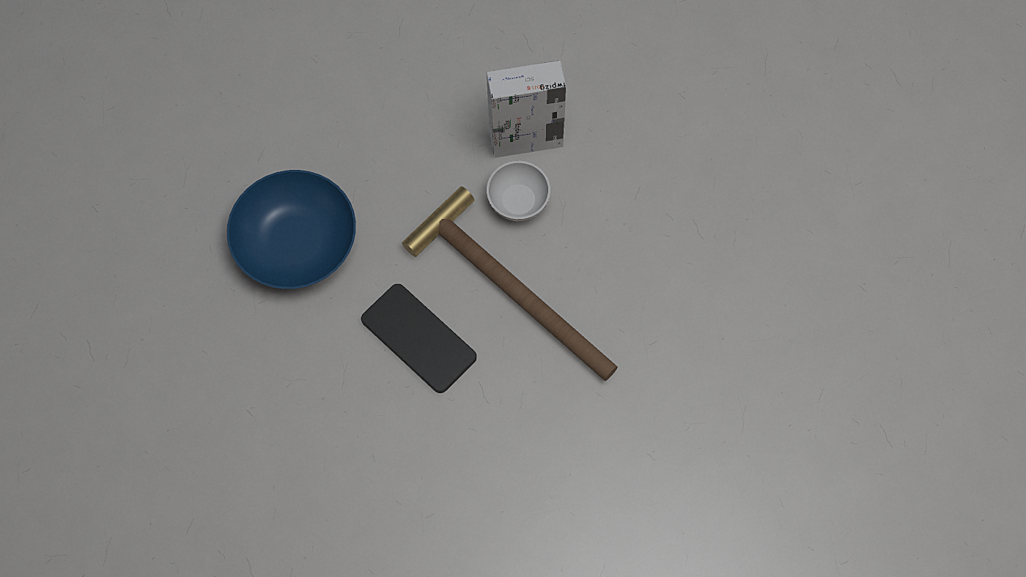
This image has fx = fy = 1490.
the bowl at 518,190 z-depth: 1.99 m
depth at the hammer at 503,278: 1.93 m
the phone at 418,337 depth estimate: 1.92 m
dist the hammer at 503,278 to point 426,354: 0.14 m
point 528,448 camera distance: 1.87 m
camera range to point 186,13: 2.10 m
